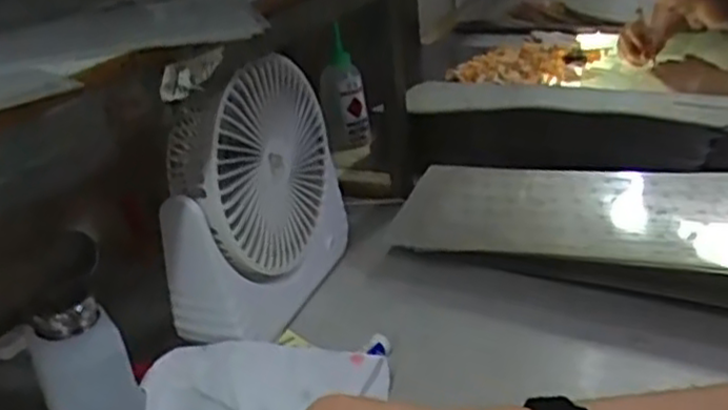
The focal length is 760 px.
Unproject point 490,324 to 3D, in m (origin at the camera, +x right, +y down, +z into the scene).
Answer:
(0.098, 0.092, 0.587)

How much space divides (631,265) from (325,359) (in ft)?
0.79

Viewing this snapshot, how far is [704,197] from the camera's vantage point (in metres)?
0.62

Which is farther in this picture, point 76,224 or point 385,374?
point 76,224

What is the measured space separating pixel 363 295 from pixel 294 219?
0.10 metres

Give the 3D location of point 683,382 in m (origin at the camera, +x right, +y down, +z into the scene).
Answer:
(0.220, 0.122, 0.522)

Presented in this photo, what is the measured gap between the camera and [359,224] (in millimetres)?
810

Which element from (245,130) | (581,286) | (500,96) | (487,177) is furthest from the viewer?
(500,96)

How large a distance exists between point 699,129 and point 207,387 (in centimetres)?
51.8

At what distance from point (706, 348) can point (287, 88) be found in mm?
358

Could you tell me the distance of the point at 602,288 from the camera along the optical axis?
23.48 inches

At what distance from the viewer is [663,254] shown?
1.820 ft

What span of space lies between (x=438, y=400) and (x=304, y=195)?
0.20 meters

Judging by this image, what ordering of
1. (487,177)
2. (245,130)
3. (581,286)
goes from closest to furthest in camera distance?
(245,130), (581,286), (487,177)

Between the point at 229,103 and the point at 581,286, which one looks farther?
the point at 581,286

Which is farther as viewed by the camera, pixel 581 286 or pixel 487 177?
pixel 487 177

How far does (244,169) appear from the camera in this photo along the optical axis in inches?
21.69

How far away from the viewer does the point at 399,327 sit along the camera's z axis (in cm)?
61.3

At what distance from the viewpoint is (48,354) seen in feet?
1.59

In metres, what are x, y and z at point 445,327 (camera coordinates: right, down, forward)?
(0.065, 0.097, 0.601)

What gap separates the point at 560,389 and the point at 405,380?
0.12 metres

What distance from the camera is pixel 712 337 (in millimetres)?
536

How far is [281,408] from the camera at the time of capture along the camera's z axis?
486mm
